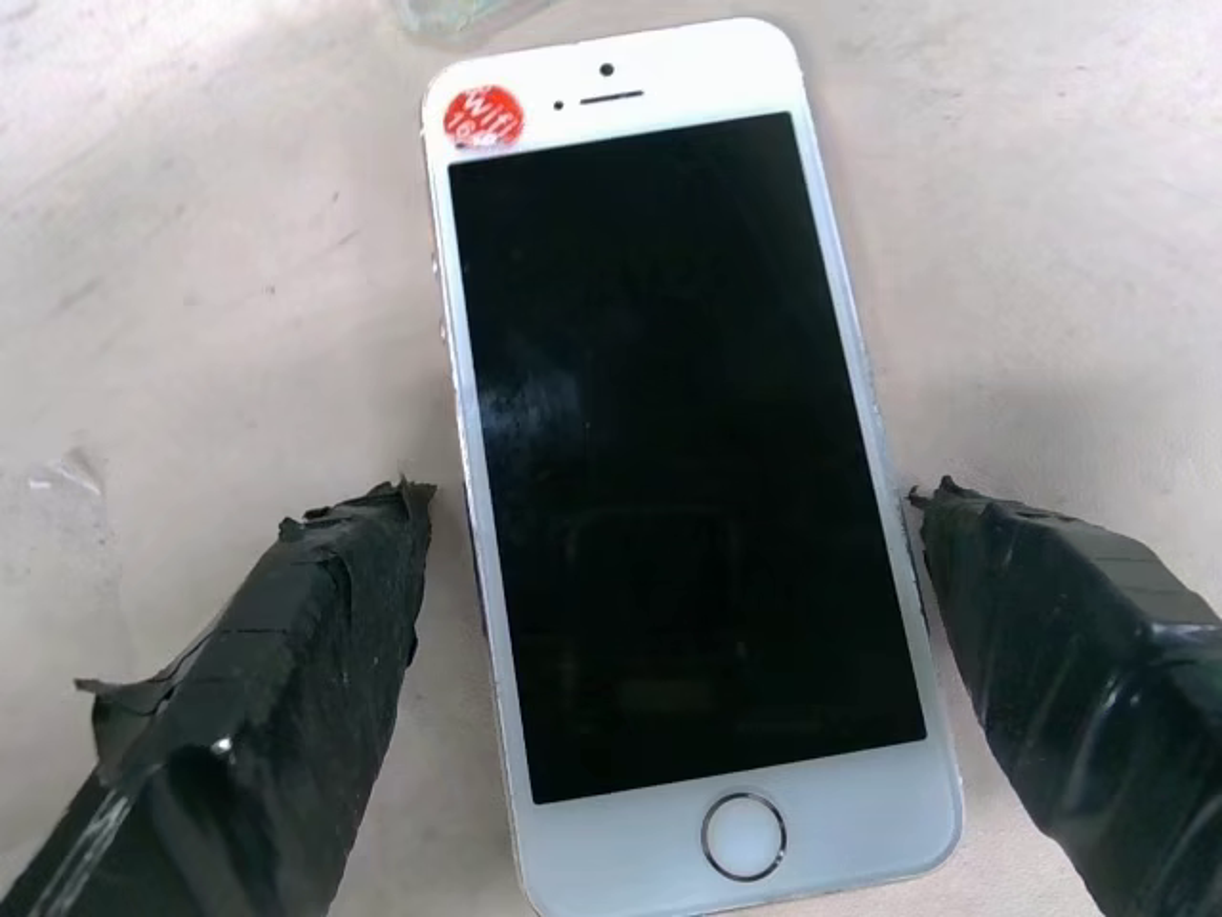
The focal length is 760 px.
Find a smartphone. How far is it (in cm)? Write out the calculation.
Position in the image: (669, 459)
Endpoints: (468, 504), (883, 440)
Span in pixels = sqrt((883 - 468)^2 + (504 - 440)^2) = 420 px
Physical span: about 5.4 cm
Depth = focal length * physical span / span in pixels = 760 * 5.4 / 420 = 9.8 cm
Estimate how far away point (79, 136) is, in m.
0.121
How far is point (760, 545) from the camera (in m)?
0.096
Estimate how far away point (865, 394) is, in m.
0.100
